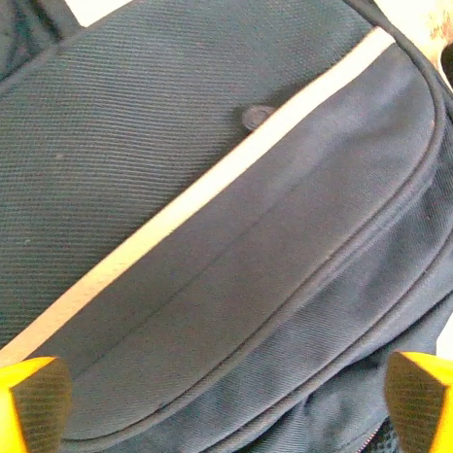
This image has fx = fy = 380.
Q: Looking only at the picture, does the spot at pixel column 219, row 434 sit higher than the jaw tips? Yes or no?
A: No.
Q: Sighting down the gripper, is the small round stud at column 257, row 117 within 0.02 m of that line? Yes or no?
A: no
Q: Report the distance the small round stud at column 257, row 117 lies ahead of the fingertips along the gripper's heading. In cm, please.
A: Roughly 10.1 cm ahead of the tips.
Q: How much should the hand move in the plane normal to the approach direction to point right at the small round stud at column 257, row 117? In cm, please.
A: Go 1.4 cm right and 4.6 cm up.
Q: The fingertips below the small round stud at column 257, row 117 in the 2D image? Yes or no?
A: Yes.
